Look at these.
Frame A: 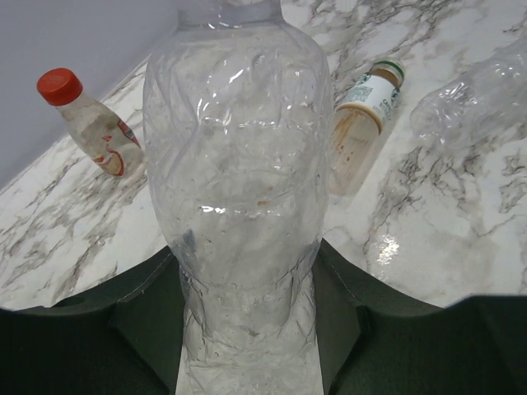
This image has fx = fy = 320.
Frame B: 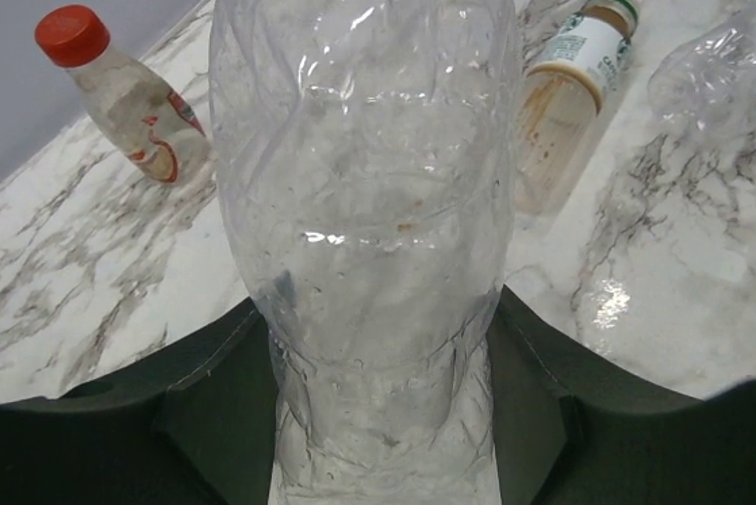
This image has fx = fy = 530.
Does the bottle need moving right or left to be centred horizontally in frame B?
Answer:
right
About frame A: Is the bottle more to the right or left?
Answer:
left
